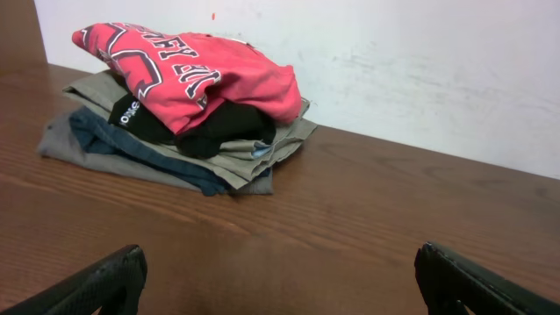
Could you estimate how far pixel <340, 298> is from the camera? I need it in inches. Approx. 10.8 in
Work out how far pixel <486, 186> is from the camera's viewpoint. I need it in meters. Approx. 0.531 m
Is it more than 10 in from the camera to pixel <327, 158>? Yep
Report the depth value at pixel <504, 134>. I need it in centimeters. Approx. 58.9 cm
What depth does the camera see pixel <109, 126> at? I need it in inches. Approx. 13.9 in
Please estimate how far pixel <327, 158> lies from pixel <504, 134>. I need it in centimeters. Approx. 39.9 cm
